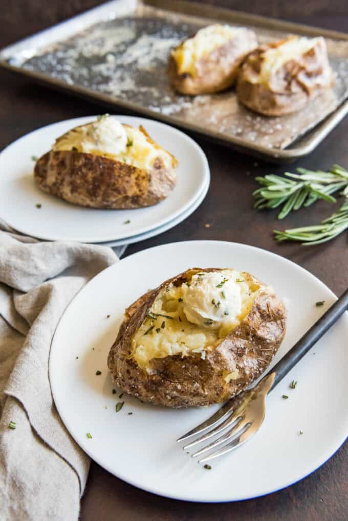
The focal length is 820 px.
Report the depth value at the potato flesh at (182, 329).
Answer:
About 0.530 m
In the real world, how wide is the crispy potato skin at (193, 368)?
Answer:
About 0.084 m
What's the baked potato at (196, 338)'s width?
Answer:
About 0.085 m
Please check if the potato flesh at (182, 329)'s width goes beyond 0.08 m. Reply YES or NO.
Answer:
NO
